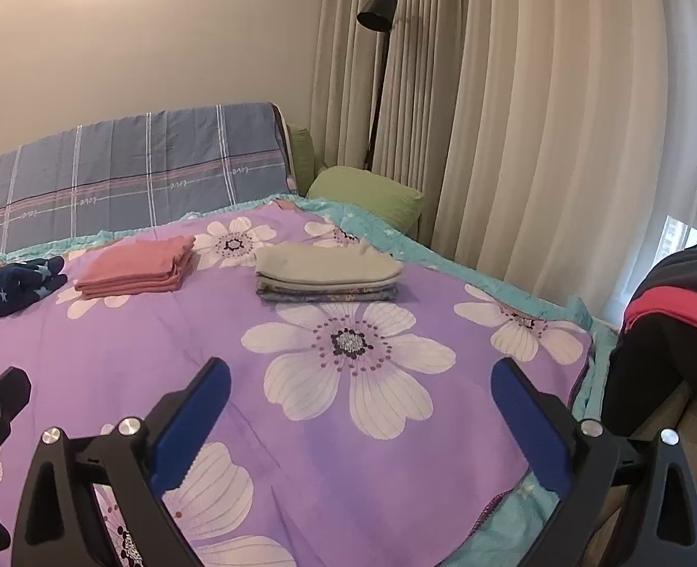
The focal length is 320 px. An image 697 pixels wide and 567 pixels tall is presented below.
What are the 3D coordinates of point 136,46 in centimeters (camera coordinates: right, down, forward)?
(-94.4, -101.0, 88.0)

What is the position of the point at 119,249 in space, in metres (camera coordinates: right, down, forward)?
(-0.513, -0.068, 0.584)

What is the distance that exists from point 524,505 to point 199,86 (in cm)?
166.3

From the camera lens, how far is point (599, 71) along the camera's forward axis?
490mm

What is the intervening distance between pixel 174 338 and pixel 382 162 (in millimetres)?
1073

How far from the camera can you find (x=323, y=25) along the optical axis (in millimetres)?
1283

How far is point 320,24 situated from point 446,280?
1.570 m

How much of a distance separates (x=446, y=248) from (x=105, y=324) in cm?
106.5

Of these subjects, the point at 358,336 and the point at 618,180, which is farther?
the point at 618,180

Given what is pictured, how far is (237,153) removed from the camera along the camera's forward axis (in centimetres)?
116.4

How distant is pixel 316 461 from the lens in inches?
9.95

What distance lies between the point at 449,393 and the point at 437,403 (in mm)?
22

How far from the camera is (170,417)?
0.248 ft

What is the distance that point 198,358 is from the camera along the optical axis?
341 mm

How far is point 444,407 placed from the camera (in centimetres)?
31.3

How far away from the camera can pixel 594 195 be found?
24.76 inches

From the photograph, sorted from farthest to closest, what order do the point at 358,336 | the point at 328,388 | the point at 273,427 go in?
the point at 358,336
the point at 328,388
the point at 273,427

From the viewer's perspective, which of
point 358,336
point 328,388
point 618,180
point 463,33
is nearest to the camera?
point 328,388

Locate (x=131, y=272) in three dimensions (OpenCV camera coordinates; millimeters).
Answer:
(-382, -15, 474)

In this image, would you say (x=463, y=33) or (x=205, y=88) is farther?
(x=205, y=88)

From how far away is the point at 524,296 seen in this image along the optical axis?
587 mm

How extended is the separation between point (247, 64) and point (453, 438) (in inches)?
64.84

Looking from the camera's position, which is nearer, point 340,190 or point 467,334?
point 467,334
